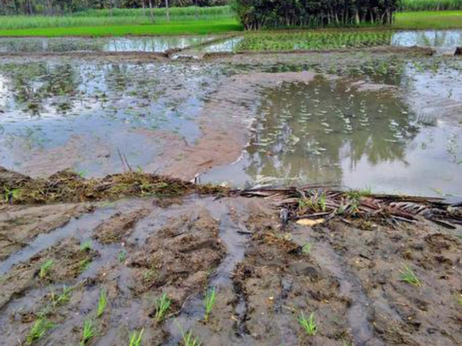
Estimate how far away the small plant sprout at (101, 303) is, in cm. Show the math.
Endpoints: (103, 290), (99, 317)
Real span ≈ 20.3 cm
Span in pixels = √((103 - 99)² + (317 - 290)²) = 27 px
Focal length ≈ 430 px
Distance from the camera = focal length · real span / span in pixels = 430 · 20.3 / 27 = 323.3 cm
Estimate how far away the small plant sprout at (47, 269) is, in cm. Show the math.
Endpoints: (50, 259), (41, 278)
Real span ≈ 18.2 cm
Span in pixels = √((50 - 41)² + (278 - 259)²) = 21 px
Distance from the camera = focal length · real span / span in pixels = 430 · 18.2 / 21 = 372.7 cm
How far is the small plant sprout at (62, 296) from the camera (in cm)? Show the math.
Endpoints: (52, 302), (72, 288)
Real span ≈ 18.5 cm
Span in pixels = √((72 - 52)² + (302 - 288)²) = 24 px
Distance from the camera = focal length · real span / span in pixels = 430 · 18.5 / 24 = 331.5 cm
